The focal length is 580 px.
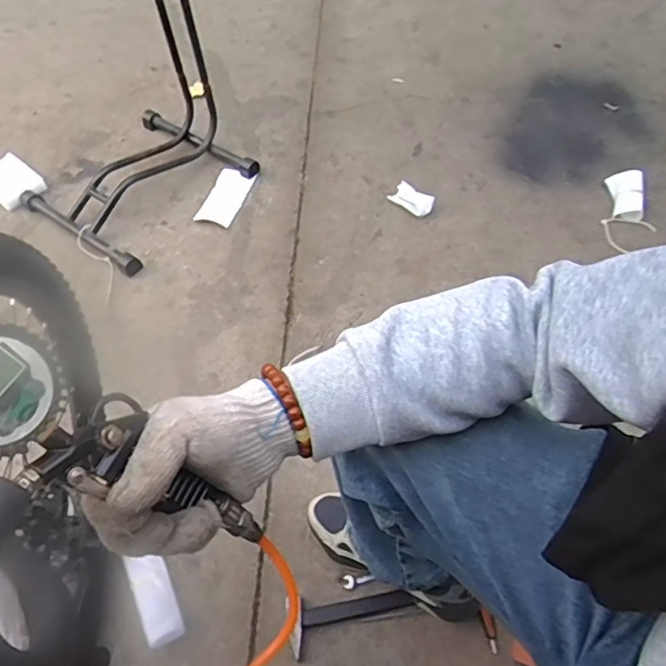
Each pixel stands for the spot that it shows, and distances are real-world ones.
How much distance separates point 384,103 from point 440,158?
0.262 meters

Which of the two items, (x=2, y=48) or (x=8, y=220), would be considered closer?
(x=8, y=220)

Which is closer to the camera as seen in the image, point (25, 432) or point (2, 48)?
point (25, 432)

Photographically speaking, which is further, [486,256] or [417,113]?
[417,113]

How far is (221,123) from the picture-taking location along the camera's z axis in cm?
158.5

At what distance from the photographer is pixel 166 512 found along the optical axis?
0.368 metres

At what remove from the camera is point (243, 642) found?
877 mm

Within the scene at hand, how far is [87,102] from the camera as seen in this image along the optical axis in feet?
5.532

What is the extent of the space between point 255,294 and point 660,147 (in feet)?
3.650

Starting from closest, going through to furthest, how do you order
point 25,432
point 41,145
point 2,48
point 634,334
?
1. point 25,432
2. point 634,334
3. point 41,145
4. point 2,48

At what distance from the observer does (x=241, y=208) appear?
139.7 centimetres

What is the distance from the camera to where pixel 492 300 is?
45.1 centimetres

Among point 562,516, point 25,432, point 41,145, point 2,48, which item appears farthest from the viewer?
point 2,48

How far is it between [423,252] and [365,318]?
0.736 feet

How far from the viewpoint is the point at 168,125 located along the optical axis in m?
1.594

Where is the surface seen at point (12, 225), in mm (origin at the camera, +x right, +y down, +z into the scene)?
(-783, -262, 1418)

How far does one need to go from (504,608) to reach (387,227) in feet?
3.208

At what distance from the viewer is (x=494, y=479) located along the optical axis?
492 millimetres

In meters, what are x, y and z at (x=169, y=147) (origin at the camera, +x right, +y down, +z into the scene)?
(-0.430, -0.487, 1.524)

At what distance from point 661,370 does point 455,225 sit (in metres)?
1.066

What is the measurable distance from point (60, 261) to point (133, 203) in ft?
0.746

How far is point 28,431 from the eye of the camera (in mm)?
321

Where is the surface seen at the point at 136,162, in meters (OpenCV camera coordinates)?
(-0.501, -0.433, 1.477)
